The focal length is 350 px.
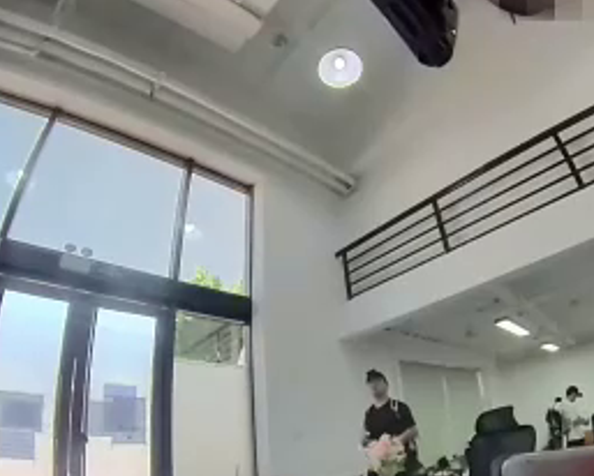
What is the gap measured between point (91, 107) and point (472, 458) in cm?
448.7

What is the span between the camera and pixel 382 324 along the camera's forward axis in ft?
12.154

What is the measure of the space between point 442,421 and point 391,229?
3.299 m

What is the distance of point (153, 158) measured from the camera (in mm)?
3899

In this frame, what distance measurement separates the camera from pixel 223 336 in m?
3.356

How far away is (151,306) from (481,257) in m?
3.058

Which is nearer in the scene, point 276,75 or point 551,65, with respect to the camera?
point 551,65

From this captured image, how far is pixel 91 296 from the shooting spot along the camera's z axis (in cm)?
274.6

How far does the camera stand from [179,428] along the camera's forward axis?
2631mm

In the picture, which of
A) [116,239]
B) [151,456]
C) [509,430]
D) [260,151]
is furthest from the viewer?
[260,151]

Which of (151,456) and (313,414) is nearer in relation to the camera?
(151,456)

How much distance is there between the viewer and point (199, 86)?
4.123 metres

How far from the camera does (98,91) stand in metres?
3.350

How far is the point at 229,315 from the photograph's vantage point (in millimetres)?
3473

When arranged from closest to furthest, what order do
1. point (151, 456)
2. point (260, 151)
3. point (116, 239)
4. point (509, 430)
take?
1. point (509, 430)
2. point (151, 456)
3. point (116, 239)
4. point (260, 151)

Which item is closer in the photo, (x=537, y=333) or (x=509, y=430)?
(x=509, y=430)

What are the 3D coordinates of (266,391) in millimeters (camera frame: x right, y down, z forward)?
(-300, 1437, 3072)

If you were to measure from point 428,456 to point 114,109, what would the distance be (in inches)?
232.37

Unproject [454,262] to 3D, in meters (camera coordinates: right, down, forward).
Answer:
(1.515, 0.194, 3.203)

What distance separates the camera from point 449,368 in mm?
5469

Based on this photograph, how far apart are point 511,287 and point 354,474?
8.603 ft

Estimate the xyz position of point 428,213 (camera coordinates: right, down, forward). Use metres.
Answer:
(1.448, -0.304, 3.783)

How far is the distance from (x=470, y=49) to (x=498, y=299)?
3065 mm
